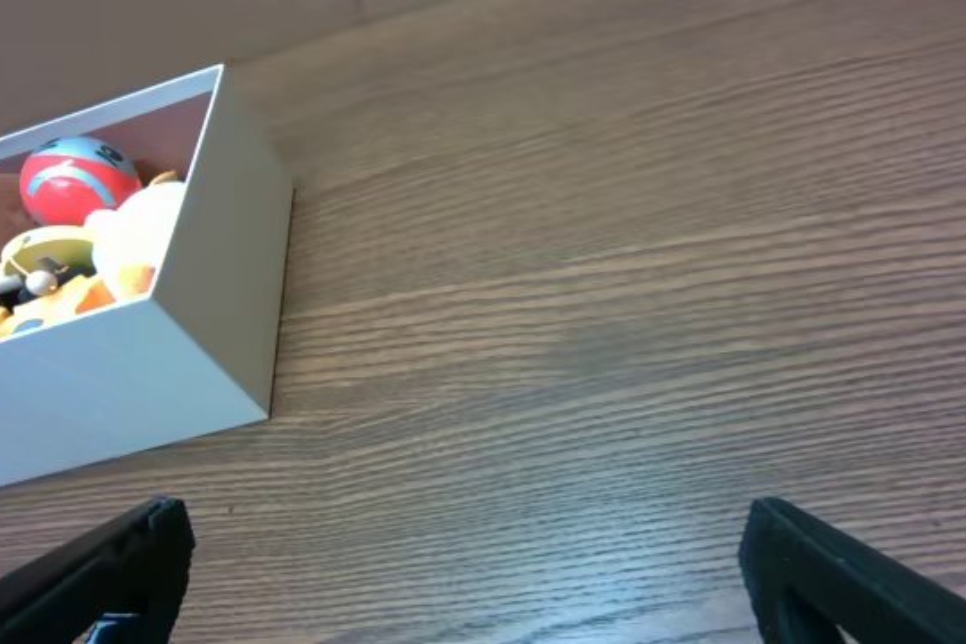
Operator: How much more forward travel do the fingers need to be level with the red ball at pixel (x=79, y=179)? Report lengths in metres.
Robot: 0.242 metres from the fingertips.
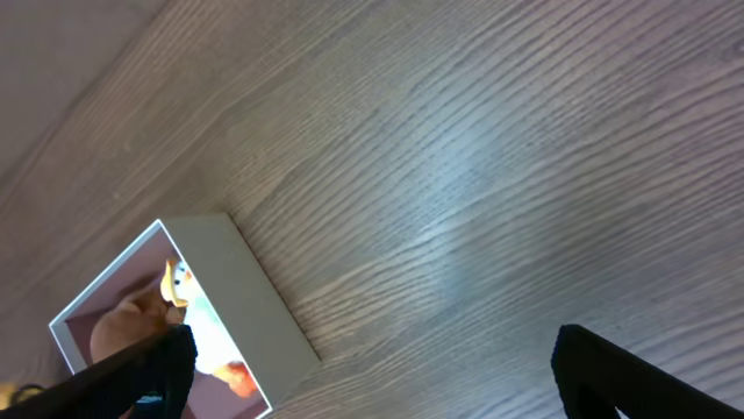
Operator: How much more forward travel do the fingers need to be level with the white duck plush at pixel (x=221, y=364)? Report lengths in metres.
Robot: 0.184 metres from the fingertips.
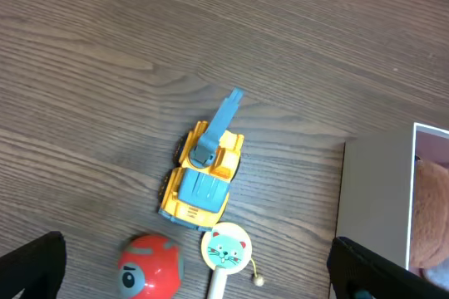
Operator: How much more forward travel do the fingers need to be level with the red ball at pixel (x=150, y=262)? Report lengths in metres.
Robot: 0.086 metres from the fingertips.
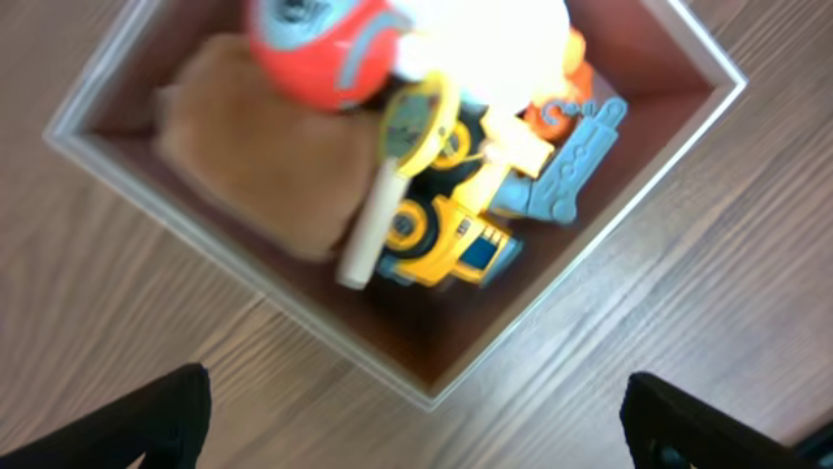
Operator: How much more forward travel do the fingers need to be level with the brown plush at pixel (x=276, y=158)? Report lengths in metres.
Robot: 0.101 metres from the fingertips.
